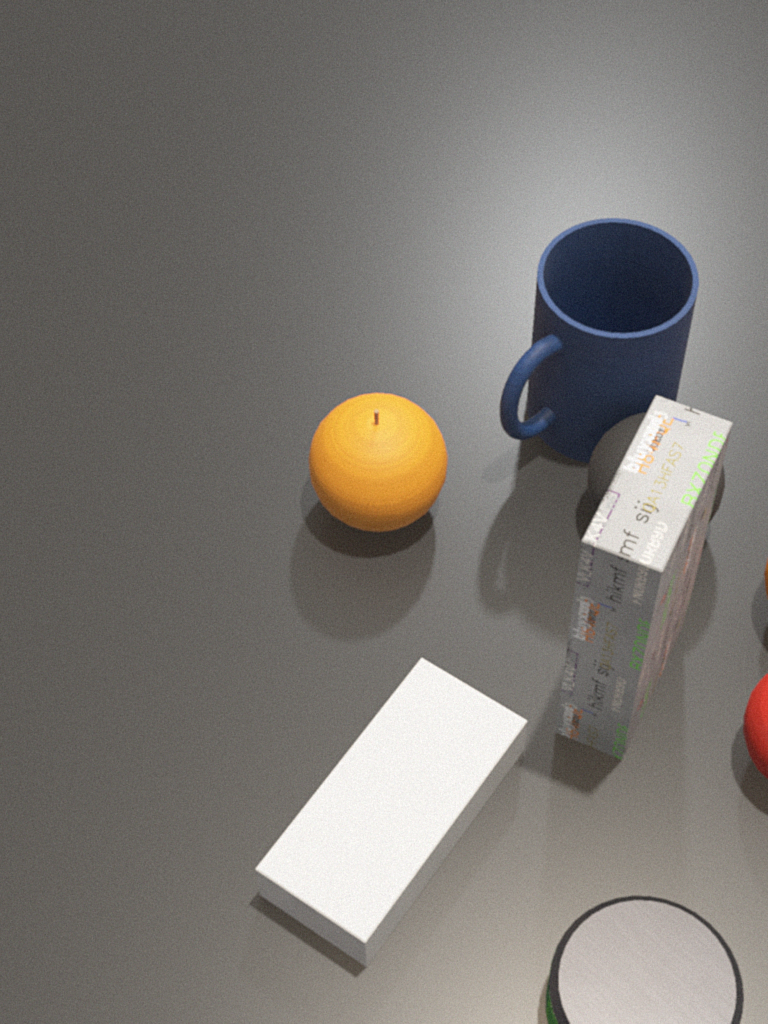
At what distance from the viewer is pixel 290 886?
791 mm

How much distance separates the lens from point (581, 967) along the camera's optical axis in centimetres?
76.4

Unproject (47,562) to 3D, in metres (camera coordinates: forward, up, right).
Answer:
(0.931, -0.027, -0.180)

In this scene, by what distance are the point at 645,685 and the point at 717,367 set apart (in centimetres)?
24.7

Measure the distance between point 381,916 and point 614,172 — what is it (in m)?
0.52

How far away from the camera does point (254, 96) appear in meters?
1.14

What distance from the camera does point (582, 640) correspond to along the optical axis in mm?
788

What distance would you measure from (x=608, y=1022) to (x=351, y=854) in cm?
13.7

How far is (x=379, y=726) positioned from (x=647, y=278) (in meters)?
0.29

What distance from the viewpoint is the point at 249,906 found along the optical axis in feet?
2.69

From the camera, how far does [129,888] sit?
825mm

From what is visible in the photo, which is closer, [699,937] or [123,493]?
[699,937]

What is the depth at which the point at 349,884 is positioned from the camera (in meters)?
0.79

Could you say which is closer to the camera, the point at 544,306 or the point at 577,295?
the point at 544,306

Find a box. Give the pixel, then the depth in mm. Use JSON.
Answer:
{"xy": [639, 573], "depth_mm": 726}

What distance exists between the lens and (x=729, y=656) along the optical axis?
0.89 meters

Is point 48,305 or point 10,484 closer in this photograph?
point 10,484

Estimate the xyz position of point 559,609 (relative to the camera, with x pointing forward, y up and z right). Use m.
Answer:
(0.909, -0.051, 0.092)
